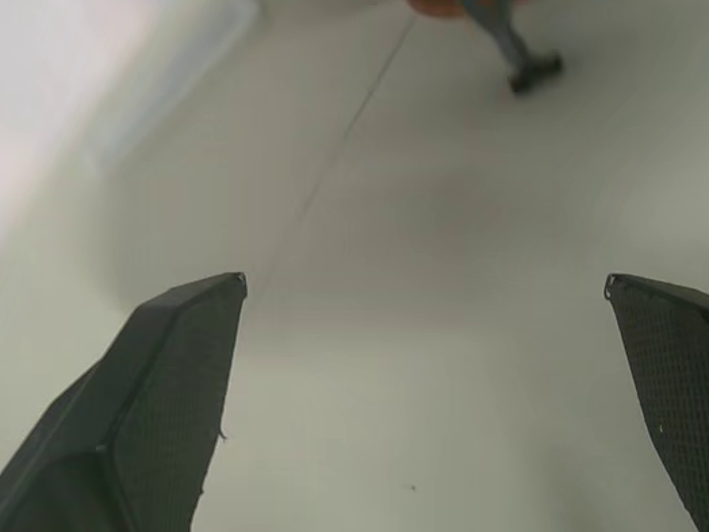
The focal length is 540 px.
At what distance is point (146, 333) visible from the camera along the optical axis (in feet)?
0.23

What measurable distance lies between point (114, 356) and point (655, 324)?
80 millimetres

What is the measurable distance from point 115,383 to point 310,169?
0.20 m

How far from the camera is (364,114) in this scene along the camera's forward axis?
246 millimetres

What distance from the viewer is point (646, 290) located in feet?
0.29

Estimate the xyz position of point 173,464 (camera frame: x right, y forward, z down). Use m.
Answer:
(-0.023, 0.070, 0.025)

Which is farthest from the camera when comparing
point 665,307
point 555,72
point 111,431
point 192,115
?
point 192,115

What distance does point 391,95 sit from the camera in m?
0.24

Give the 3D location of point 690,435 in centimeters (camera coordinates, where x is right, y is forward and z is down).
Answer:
(4.9, 7.5, 2.5)

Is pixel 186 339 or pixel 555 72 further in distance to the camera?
pixel 555 72

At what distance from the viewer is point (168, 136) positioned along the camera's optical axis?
38.6cm

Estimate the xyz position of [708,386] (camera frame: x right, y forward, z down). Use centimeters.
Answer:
(4.8, 7.1, 1.7)

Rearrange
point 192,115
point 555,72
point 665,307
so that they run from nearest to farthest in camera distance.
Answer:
point 665,307 < point 555,72 < point 192,115

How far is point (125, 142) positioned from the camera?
0.43m

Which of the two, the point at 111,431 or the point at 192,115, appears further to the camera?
the point at 192,115

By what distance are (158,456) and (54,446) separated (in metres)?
0.01

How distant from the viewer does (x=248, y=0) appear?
0.41 metres

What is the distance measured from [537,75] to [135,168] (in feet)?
1.00

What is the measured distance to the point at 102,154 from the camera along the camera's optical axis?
1.479 feet

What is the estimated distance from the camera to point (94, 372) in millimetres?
65
